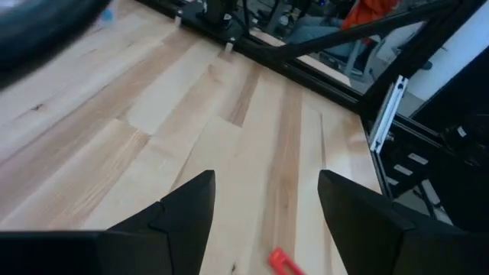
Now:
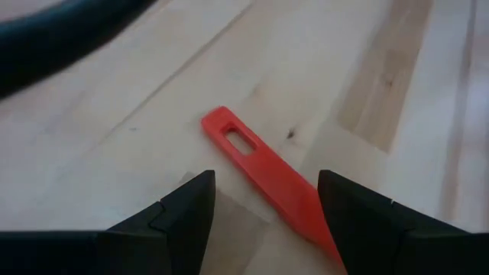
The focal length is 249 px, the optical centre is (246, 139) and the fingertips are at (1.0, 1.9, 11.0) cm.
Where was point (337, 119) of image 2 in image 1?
[259, 247]
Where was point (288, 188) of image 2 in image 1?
out of view
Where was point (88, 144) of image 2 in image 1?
out of view
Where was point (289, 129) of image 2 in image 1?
[233, 263]
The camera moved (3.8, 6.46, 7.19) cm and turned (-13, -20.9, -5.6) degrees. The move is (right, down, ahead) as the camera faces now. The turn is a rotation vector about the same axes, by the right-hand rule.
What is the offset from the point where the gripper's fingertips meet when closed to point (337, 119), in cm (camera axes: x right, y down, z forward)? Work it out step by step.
Same point in image 1: (259, 247)
Lens distortion: small
With the camera's turn undone = (259, 247) rotated by (13, 20.9, 5.6) degrees = (343, 196)
Shift in y = 196 - 119 = 77 px
Pixels from centre = 196 - 139 = 57 px
Depth = (focal length · move down - pixels from centre · move ahead) / shift = (249 · 6.46 - 57 · 7.19) / 77 = (1608.54 - 409.83) / 77 = 1198.71 / 77 = 15.6 cm
Right of the camera = (x - centre x) · depth / focal length = (337 - 246) · 15.6 / 249 = 5.7 cm
Down from the camera = (y - centre y) · depth / focal length = (119 - 139) · 15.6 / 249 = -1.3 cm
From the fingertips = (right, down, depth) - fingertips = (5.7, -1.3, 15.6) - (1.0, 1.9, 11.0) = (4.7, -3.2, 4.6) cm
Between the fingers? no
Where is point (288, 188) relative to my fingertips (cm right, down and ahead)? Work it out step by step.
Same point in image 1: out of view, so can't triangulate
Depth ≈ 12.0 cm
Right of the camera = (x - centre x) · depth / focal length = (288 - 246) · 12.0 / 249 = 2.0 cm
Down from the camera = (y - centre y) · depth / focal length = (188 - 139) · 12.0 / 249 = 2.4 cm
From the fingertips = (right, down, depth) - fingertips = (2.0, 2.4, 12.0) - (1.0, 1.9, 11.0) = (1.0, 0.5, 1.0) cm
Between the fingers? maybe
